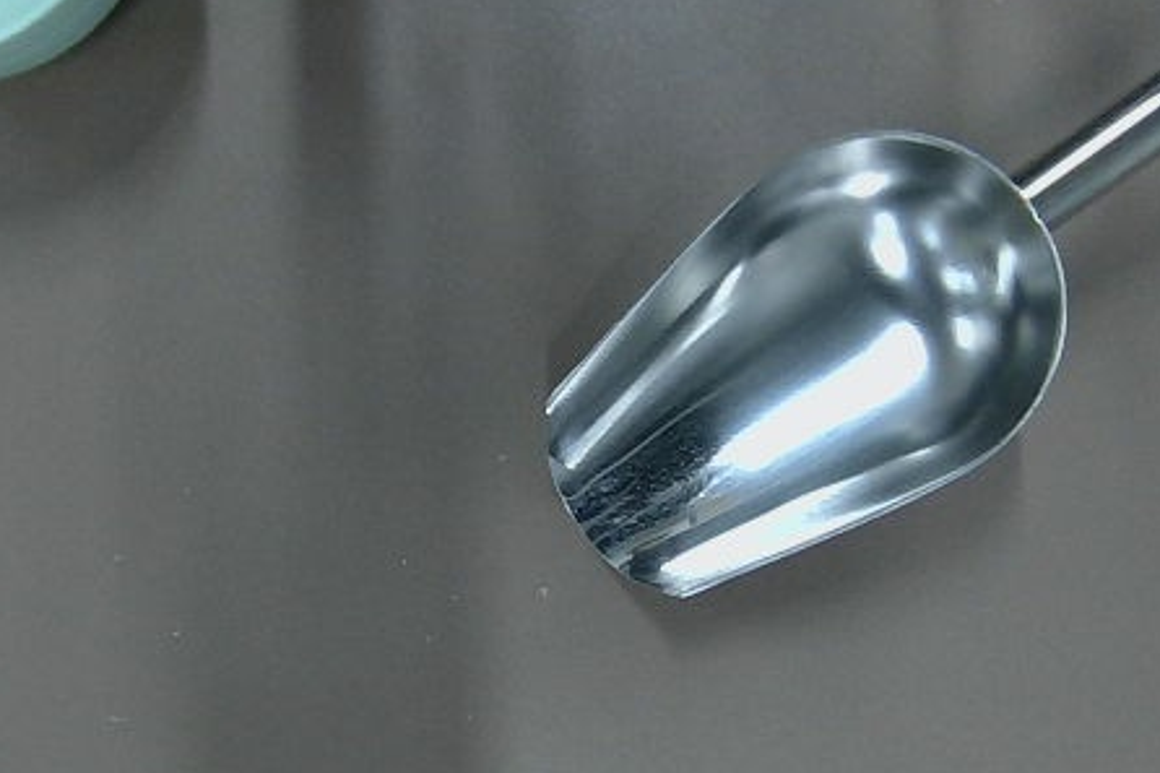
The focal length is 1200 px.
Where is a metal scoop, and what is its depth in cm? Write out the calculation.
Pixel: (854, 339)
Endpoints: (898, 133), (1039, 397)
Apparent span = sqrt((1039 - 898)^2 + (397 - 133)^2) = 299 px
Real span: about 7.8 cm
Distance from the camera = focal length * real span / apparent span = 1200 * 7.8 / 299 = 31.3 cm
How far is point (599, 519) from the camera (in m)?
0.359
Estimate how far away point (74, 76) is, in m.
0.382
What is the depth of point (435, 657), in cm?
36.4
